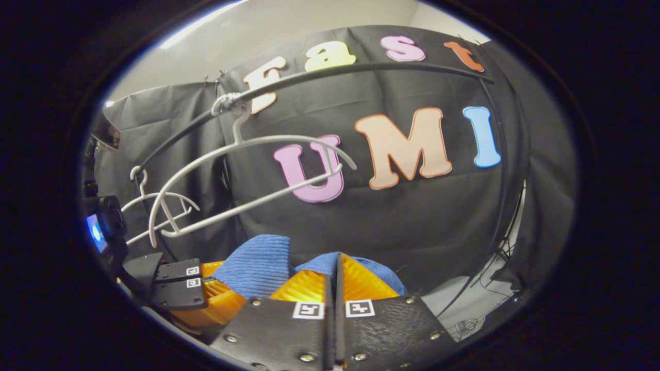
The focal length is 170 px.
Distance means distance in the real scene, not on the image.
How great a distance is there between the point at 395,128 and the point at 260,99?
63.8cm

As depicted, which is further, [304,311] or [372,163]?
[372,163]

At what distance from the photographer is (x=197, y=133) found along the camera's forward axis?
1.809 ft

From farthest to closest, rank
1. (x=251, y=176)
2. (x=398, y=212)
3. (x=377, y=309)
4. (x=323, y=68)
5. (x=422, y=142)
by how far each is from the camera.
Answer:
(x=251, y=176) → (x=398, y=212) → (x=422, y=142) → (x=323, y=68) → (x=377, y=309)

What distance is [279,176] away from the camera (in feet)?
2.31

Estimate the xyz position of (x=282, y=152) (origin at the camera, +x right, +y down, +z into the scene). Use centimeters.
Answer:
(-21.5, -18.4, 67.7)

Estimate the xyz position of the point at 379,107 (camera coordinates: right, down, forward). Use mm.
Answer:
(180, -352, 537)

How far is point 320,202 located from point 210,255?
0.71m

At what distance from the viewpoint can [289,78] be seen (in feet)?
0.56

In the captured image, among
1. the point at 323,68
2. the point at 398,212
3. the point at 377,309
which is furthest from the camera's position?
the point at 398,212

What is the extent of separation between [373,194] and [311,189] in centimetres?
25.0

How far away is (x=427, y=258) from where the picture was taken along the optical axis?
0.63 meters

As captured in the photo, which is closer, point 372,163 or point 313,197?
point 372,163

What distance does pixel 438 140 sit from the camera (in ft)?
1.67

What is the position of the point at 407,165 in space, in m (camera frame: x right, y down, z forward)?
(0.281, -0.101, 0.565)

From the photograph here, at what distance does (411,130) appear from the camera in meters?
0.52

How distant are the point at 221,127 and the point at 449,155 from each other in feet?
3.56

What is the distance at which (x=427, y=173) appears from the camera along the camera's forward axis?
1.828 ft

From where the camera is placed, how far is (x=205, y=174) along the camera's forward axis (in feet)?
2.00

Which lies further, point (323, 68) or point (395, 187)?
point (395, 187)

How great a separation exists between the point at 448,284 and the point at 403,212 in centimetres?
98.4

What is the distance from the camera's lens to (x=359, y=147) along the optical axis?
59.3 centimetres

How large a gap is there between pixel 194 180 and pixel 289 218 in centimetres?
53.5
